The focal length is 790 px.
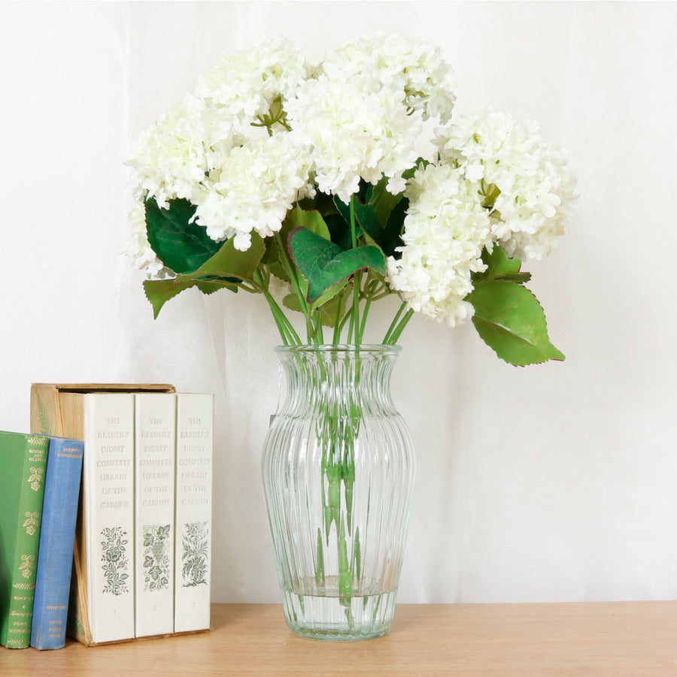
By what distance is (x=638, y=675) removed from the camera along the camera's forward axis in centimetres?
75

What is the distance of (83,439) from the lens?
79 centimetres

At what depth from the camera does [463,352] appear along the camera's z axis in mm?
1062

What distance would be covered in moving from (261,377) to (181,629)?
1.09ft

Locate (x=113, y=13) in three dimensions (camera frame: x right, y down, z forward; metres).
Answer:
(-0.30, -0.43, 1.04)

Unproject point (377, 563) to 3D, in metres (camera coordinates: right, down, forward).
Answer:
(0.04, 0.24, 0.83)

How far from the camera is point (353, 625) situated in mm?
833

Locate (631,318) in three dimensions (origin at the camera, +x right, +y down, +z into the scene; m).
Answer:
(0.40, -0.03, 1.09)

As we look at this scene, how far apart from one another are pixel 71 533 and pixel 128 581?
3.0 inches

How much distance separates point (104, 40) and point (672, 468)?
0.95m

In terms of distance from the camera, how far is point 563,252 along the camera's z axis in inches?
42.6

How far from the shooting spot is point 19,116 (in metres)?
1.04

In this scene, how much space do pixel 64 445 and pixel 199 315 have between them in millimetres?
301

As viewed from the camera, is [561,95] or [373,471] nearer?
[373,471]

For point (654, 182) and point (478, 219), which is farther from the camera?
point (654, 182)

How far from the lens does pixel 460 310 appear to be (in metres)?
0.76

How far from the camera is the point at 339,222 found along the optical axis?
34.0 inches

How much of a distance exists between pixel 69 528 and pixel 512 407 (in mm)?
584

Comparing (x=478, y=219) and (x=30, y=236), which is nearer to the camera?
(x=478, y=219)

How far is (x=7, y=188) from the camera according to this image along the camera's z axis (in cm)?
103

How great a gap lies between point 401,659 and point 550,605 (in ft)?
1.02
